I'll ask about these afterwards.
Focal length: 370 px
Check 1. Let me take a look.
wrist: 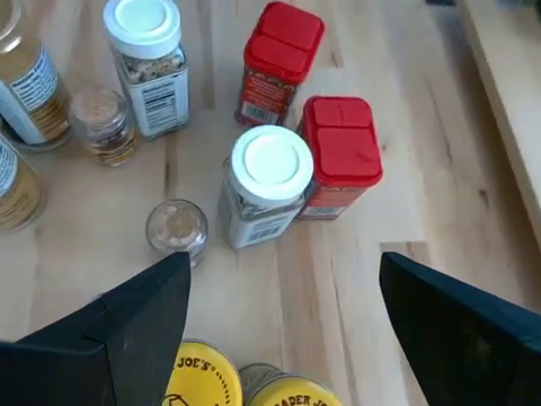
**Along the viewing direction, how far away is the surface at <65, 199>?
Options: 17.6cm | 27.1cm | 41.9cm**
27.1cm

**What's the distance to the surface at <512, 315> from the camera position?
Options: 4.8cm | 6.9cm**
6.9cm

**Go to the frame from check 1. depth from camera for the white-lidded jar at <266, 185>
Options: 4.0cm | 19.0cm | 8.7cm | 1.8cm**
19.0cm

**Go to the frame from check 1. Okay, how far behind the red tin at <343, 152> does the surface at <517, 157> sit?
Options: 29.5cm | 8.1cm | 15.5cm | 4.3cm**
8.1cm

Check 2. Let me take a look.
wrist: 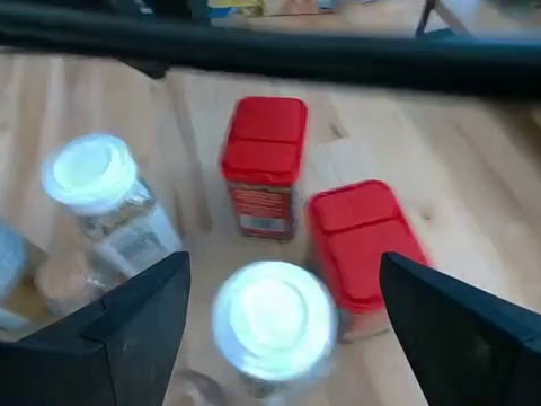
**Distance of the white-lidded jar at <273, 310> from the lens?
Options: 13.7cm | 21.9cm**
13.7cm

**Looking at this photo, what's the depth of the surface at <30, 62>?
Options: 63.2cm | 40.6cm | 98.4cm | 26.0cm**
40.6cm

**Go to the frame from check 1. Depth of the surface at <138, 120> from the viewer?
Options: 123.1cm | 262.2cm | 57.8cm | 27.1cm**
27.1cm

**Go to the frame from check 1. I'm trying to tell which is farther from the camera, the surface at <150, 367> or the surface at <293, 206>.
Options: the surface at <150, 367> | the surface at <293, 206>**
the surface at <293, 206>

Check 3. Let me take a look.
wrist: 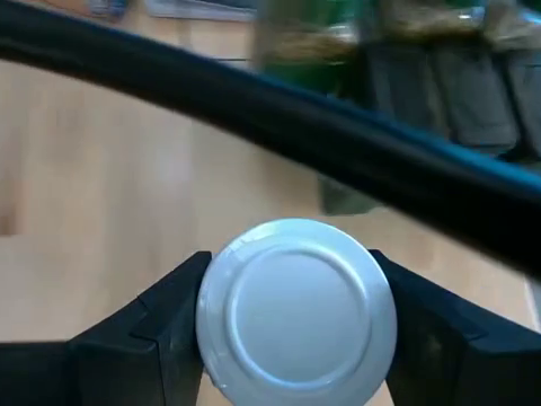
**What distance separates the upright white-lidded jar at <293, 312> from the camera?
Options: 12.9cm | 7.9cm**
7.9cm

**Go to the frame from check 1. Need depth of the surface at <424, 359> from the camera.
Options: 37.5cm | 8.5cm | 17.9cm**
8.5cm

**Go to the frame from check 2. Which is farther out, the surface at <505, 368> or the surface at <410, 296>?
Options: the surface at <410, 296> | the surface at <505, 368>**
the surface at <410, 296>

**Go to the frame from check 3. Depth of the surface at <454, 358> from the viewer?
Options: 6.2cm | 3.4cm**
6.2cm

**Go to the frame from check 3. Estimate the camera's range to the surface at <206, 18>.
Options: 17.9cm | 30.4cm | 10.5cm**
30.4cm

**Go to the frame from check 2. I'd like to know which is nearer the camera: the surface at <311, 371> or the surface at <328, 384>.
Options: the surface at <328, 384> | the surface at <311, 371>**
the surface at <311, 371>

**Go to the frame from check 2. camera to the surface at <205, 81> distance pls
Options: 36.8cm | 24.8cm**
36.8cm

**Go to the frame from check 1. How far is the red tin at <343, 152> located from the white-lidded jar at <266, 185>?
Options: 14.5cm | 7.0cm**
7.0cm

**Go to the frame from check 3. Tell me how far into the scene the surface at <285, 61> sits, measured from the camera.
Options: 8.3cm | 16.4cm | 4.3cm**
16.4cm

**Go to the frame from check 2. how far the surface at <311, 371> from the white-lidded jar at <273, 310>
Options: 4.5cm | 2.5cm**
2.5cm

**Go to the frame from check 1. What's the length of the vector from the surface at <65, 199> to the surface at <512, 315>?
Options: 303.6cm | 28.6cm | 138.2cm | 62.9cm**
28.6cm

